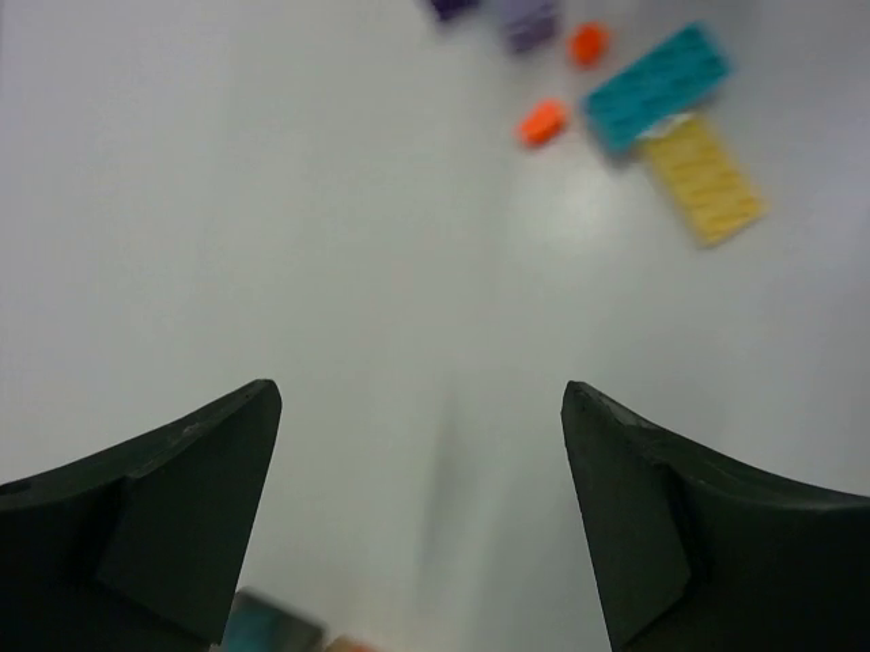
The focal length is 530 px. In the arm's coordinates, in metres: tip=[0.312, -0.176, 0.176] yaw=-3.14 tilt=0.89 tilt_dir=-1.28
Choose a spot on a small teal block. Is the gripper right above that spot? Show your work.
Small teal block: pixel (687, 67)
Where the gripper would land: (526, 347)
Error right in the picture ≈ 0.081 m
Error up in the picture ≈ 0.136 m
Picture right, in the arm's axes = (cos(yaw), sin(yaw)) = (cos(-3.14), sin(-3.14)) = (-1.000, -0.002)
Picture up, in the arm's axes = (-sin(yaw), cos(yaw)) = (0.002, -1.000)
Move = error right × picture right + error up × picture up = 0.081 × (-1.000, -0.002) + 0.136 × (0.002, -1.000) = (-0.081, -0.136) m
Goal = tip + move = (0.312, -0.176) + (-0.081, -0.136) = (0.231, -0.312) m
Length of the move = √((-0.081)² + (-0.136)²) = 0.158 m
Lined up (within 0.02 m)? 0.158 ≥ 0.02, so no
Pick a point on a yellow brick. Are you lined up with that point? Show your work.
Yellow brick: pixel (721, 203)
Where the gripper would land: (526, 347)
Error right in the picture ≈ 0.099 m
Error up in the picture ≈ 0.075 m
Picture right, in the arm's axes = (cos(yaw), sin(yaw)) = (cos(-3.14), sin(-3.14)) = (-1.000, -0.002)
Picture up, in the arm's axes = (-sin(yaw), cos(yaw)) = (0.002, -1.000)
Move = error right × picture right + error up × picture up = 0.099 × (-1.000, -0.002) + 0.075 × (0.002, -1.000) = (-0.099, -0.075) m
Goal = tip + move = (0.312, -0.176) + (-0.099, -0.075) = (0.213, -0.251) m
Length of the move = √((-0.099)² + (-0.075)²) = 0.124 m
Lined up (within 0.02 m)? 0.124 ≥ 0.02, so no
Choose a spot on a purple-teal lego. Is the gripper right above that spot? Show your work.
Purple-teal lego: pixel (530, 21)
Where the gripper would land: (526, 347)
Error right in the picture ≈ 0.008 m
Error up in the picture ≈ 0.169 m
Picture right, in the arm's axes = (cos(yaw), sin(yaw)) = (cos(-3.14), sin(-3.14)) = (-1.000, -0.002)
Picture up, in the arm's axes = (-sin(yaw), cos(yaw)) = (0.002, -1.000)
Move = error right × picture right + error up × picture up = 0.008 × (-1.000, -0.002) + 0.169 × (0.002, -1.000) = (-0.008, -0.169) m
Goal = tip + move = (0.312, -0.176) + (-0.008, -0.169) = (0.304, -0.345) m
Length of the move = √((-0.008)² + (-0.169)²) = 0.169 m
Lined up (within 0.02 m)? 0.169 ≥ 0.02, so no
